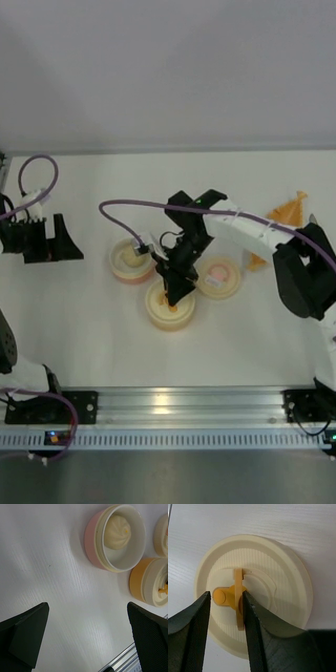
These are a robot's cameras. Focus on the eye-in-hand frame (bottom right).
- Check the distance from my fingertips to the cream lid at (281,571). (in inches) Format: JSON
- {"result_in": 2.0}
